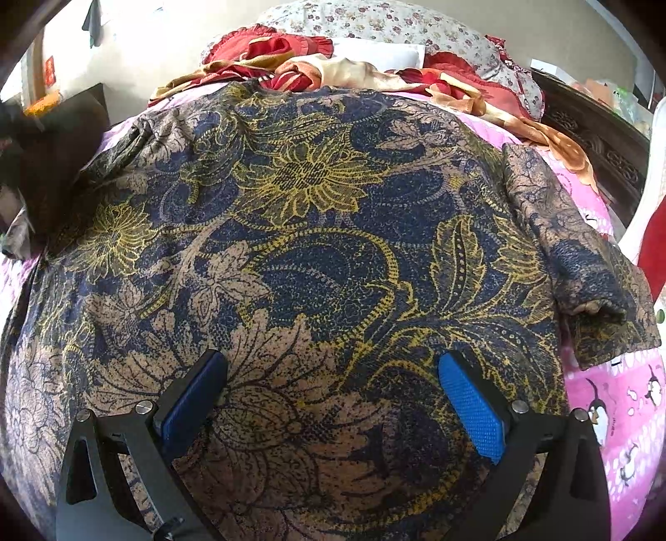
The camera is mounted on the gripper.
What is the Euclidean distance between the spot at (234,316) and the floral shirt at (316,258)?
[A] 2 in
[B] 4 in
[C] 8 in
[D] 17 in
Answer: A
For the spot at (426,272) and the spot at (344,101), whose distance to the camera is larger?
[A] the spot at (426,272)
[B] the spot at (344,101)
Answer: B
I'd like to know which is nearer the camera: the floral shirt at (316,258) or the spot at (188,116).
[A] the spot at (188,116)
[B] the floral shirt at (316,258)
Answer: B
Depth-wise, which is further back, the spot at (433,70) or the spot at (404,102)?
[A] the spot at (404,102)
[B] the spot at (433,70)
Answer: B
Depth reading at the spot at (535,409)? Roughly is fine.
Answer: 3 in.
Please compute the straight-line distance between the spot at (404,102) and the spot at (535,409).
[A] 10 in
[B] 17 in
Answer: A
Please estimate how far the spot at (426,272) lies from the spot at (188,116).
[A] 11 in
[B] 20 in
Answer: A
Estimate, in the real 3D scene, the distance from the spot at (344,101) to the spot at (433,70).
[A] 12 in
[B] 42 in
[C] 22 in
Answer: A
